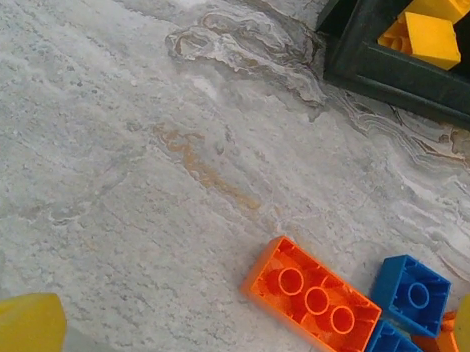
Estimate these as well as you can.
**To stop the blue lego at 410,292 from being pushed sideways into the red-orange lego at 290,283, which side of the blue lego at 410,292 should a stopper go on, left or right, as the camera sees it?**
left

**If this photo were printed on thin paper and viewed from the printed side, on which side would the blue lego at 410,292 be: right or left?**
right

